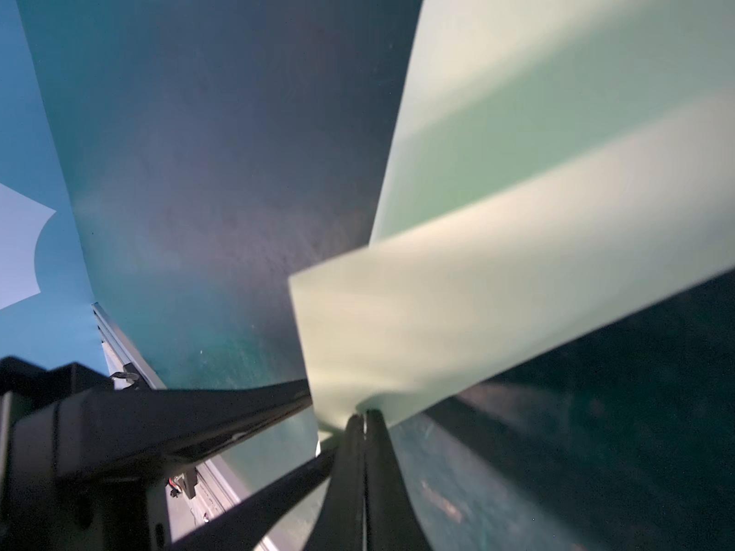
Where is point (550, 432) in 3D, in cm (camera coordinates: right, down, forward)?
(4.5, 3.6, 8.0)

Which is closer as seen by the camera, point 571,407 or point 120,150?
point 571,407

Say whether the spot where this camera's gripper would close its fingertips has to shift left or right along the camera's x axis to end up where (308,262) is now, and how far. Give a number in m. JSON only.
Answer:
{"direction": "left", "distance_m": 0.020}

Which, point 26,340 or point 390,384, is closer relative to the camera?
point 390,384

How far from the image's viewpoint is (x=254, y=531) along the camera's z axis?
3.32 inches

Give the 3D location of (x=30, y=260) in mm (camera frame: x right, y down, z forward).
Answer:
(-528, -22, 464)

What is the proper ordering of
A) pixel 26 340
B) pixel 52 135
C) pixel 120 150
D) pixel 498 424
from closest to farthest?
pixel 498 424
pixel 120 150
pixel 52 135
pixel 26 340

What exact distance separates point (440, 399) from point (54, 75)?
51.9 centimetres

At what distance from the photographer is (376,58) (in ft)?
0.266

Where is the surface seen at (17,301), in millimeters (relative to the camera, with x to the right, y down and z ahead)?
(-548, 38, 468)

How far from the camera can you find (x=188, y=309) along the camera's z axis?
226 mm

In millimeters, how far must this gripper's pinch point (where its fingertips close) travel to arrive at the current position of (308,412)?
63

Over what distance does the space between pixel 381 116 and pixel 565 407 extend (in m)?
0.083

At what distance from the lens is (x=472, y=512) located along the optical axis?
0.337 feet

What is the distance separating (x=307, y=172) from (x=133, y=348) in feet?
1.410

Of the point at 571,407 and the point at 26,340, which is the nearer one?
the point at 571,407

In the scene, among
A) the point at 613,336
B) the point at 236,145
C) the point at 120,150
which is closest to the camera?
the point at 613,336

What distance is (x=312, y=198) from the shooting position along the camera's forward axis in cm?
11.1

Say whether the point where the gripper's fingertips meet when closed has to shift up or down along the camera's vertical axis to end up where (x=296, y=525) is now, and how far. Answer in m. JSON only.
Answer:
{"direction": "down", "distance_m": 0.098}

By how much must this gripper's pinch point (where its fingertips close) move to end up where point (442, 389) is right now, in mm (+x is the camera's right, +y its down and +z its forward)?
(26, -14, -4)

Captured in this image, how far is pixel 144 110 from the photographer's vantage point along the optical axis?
0.622 feet

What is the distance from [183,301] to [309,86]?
194 mm

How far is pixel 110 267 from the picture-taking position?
0.380 metres

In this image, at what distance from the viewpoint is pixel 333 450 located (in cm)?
10.6

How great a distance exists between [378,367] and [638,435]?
0.206 feet

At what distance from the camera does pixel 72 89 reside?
296mm

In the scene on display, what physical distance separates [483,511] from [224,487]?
0.263m
